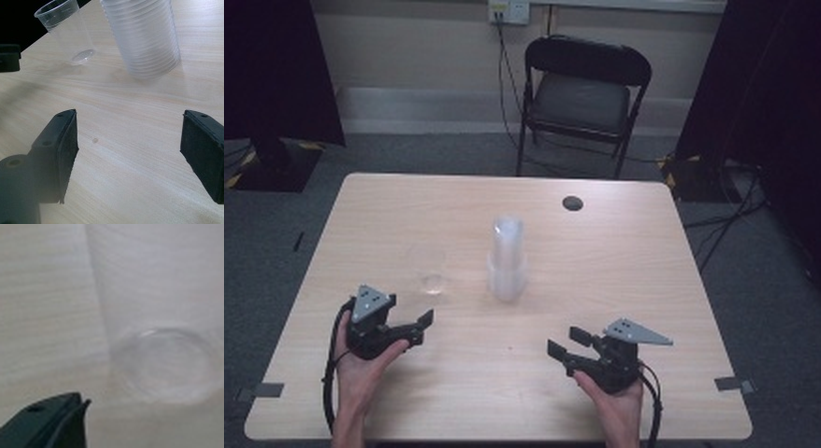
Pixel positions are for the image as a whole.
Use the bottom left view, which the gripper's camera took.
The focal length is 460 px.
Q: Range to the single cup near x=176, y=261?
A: 13.7 cm.
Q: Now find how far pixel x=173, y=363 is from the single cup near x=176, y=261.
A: 4.6 cm.
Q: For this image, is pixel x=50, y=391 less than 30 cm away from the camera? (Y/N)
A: Y.
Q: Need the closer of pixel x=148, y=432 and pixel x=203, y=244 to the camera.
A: Pixel x=203, y=244.
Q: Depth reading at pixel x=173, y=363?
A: 17.0 cm.
